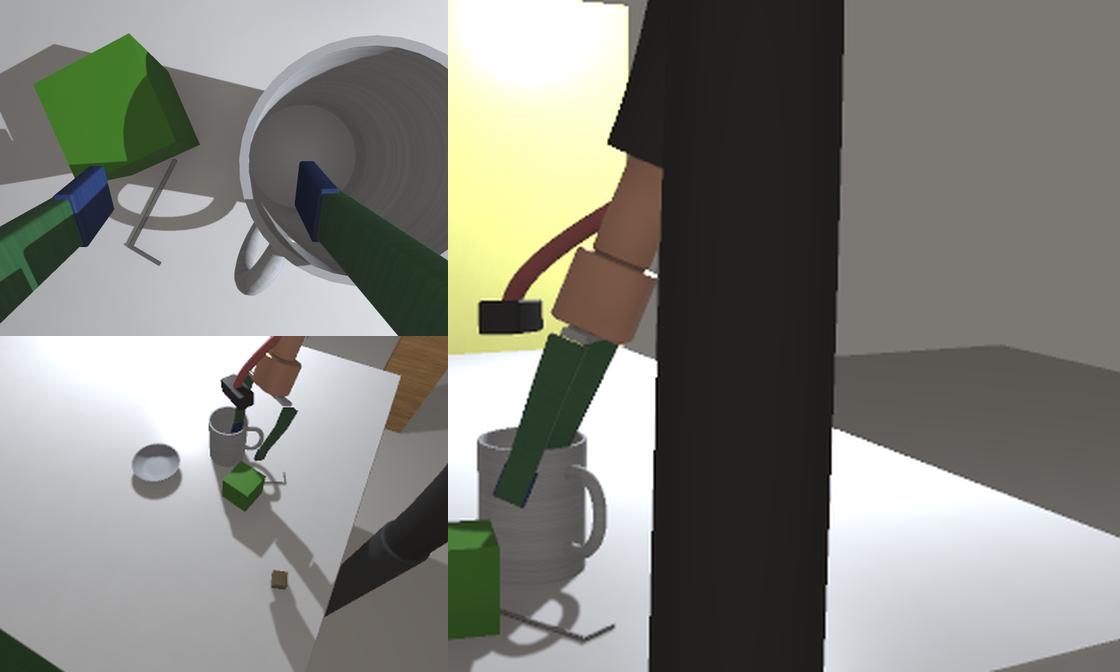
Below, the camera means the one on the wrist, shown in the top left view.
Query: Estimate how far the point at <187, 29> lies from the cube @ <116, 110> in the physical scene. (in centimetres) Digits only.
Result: 9.3
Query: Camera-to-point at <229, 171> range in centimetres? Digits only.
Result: 18.2
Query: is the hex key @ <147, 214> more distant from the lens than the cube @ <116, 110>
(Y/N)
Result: Y
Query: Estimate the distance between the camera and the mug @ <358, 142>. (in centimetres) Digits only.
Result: 16.0
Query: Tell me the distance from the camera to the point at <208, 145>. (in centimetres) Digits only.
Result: 18.2
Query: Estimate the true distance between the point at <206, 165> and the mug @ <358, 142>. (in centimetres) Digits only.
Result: 10.6
